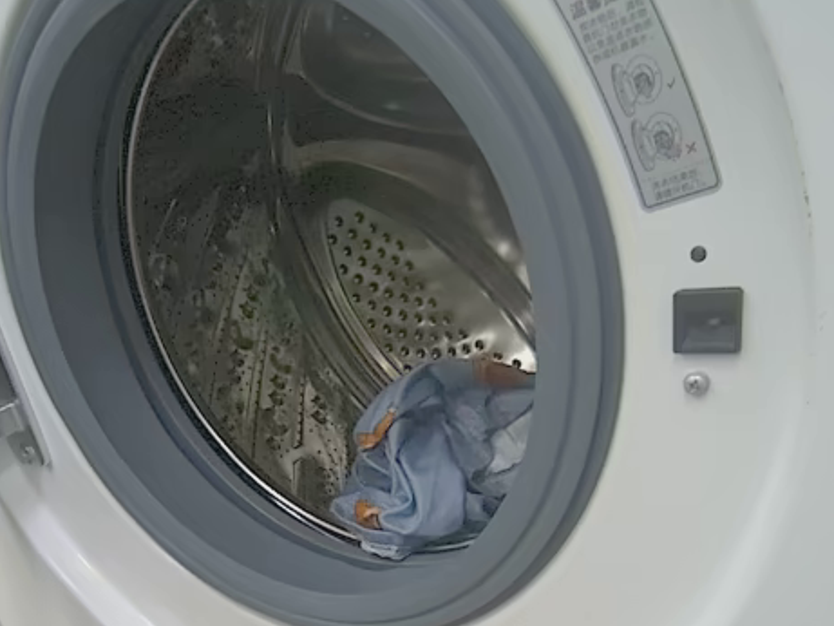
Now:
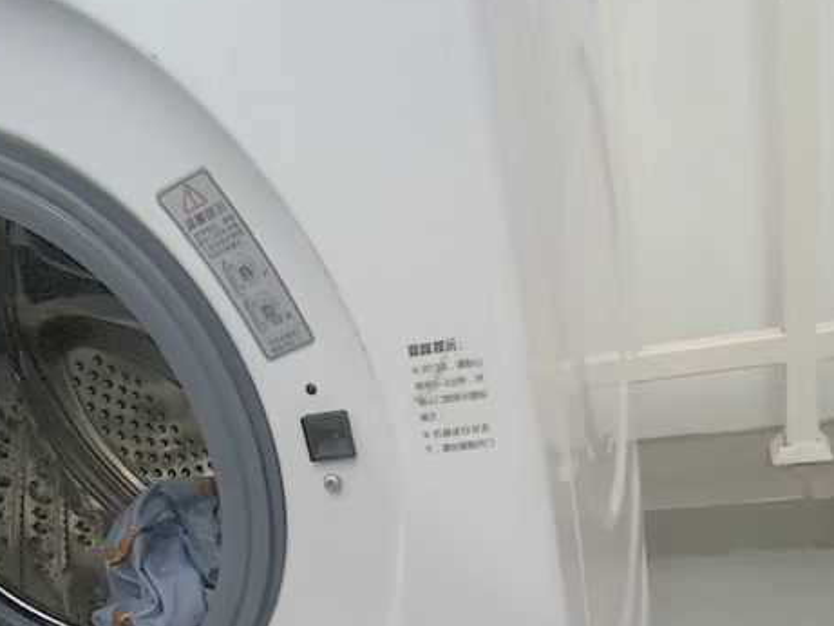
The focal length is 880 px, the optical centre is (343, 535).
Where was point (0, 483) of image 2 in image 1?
[242, 345]
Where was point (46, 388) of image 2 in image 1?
[298, 244]
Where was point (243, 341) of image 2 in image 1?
[615, 180]
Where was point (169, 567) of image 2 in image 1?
[428, 461]
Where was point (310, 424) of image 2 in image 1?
[684, 302]
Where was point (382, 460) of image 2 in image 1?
[782, 361]
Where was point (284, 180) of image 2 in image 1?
out of view
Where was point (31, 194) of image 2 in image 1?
out of view
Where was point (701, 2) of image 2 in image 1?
out of view
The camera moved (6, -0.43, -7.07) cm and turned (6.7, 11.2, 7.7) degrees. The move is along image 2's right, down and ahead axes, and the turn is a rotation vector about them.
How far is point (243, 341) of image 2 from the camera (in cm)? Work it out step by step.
Same point in image 1: (615, 180)
Lens distortion: small
Corrected for the turn = (615, 180) rotated by (-6.7, -11.2, -7.7) degrees = (389, 285)
Disparity in x = 389 − 243 = 146 px
Pixels from centre = 389 − 343 = 46 px
Depth = (focal length × move right − pixels from centre × move ahead) ÷ disparity = (880 × 6 − 46 × (-7.07)) ÷ 146 = (5280 − (-325.22)) ÷ 146 = 5605.22 ÷ 146 = 38.4 cm
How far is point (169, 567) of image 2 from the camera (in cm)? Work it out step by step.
Same point in image 1: (428, 461)
Lens distortion: small
Corrected for the turn = (428, 461) rotated by (-6.7, -11.2, -7.7) degrees = (252, 565)
Disparity in x = 252 − 169 = 83 px
Pixels from centre = 252 − 343 = -91 px
Depth = (focal length × move right − pixels from centre × move ahead) ÷ disparity = (880 × 6 − (-91) × (-7.07)) ÷ 83 = (5280 − 643.37) ÷ 83 = 4636.63 ÷ 83 = 55.9 cm
